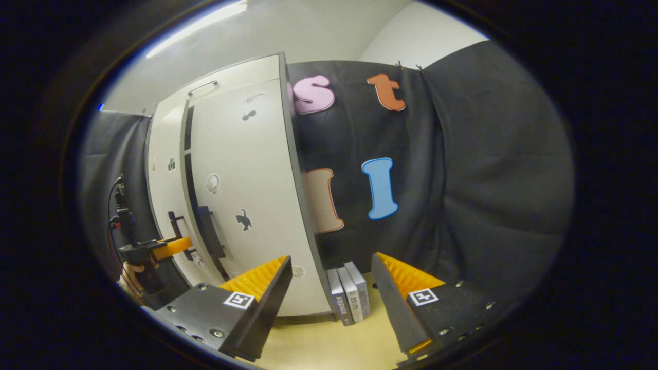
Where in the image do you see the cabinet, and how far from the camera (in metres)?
(231, 169), 0.326 metres

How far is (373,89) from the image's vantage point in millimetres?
648

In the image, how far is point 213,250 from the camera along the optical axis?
1.036 ft

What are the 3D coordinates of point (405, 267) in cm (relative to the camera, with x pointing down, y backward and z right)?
(7.0, -10.7, 5.9)

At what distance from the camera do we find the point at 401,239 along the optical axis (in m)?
0.716

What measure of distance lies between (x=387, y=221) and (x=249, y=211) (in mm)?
581

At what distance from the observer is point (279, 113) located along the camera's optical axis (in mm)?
334

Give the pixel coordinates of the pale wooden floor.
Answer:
(329, 344)

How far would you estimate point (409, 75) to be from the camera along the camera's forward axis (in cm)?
65.0

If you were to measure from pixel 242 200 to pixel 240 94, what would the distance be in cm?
31.5

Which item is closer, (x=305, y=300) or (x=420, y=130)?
(x=305, y=300)

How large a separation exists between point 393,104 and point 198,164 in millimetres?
815

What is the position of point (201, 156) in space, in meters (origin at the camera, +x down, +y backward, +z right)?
(-0.091, -0.314, -0.321)

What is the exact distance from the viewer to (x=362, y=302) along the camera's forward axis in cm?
37.9

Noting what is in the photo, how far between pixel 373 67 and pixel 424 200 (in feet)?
2.786

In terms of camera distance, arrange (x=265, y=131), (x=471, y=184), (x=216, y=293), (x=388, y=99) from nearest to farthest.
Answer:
(x=216, y=293) < (x=265, y=131) < (x=471, y=184) < (x=388, y=99)

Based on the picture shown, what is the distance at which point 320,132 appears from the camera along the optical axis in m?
0.632

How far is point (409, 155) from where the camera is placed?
66.7cm
